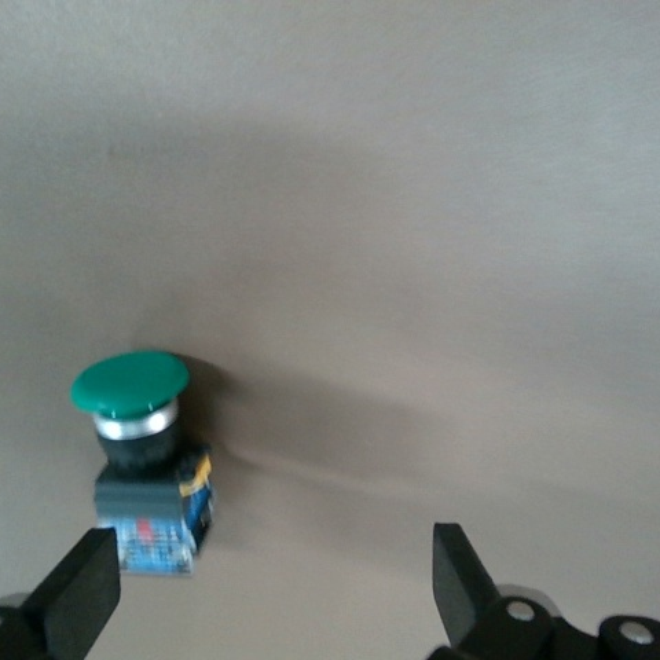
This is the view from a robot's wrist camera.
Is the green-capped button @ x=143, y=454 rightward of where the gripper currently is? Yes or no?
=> no
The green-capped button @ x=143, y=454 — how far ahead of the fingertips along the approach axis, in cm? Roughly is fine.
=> 2
